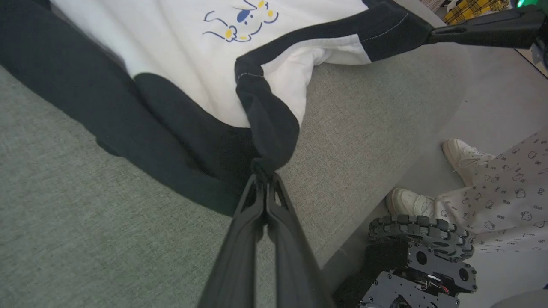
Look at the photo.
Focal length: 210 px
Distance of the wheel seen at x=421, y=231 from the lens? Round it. The camera depth at the wheel seen at x=421, y=231 is 17 inches.
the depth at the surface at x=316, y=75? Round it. The surface at x=316, y=75 is at a depth of 9 inches.
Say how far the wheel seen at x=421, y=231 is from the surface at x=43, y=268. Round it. The surface at x=43, y=268 lies at a distance from the wheel seen at x=421, y=231 of about 22 inches.
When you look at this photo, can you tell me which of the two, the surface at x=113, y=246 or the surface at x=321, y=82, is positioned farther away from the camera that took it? Measured from the camera, the farther of the surface at x=113, y=246 and the surface at x=321, y=82 is the surface at x=321, y=82.
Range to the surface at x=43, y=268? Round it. Along the camera's viewing axis, the surface at x=43, y=268 is 4 inches out.
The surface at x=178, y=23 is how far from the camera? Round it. From where the picture was taken, the surface at x=178, y=23 is about 7 inches away.
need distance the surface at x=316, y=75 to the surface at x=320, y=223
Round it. From the surface at x=316, y=75 to the surface at x=320, y=223 it is 6 inches.
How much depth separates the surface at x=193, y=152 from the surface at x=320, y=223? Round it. The surface at x=320, y=223 is farther from the camera than the surface at x=193, y=152 by 2 inches.
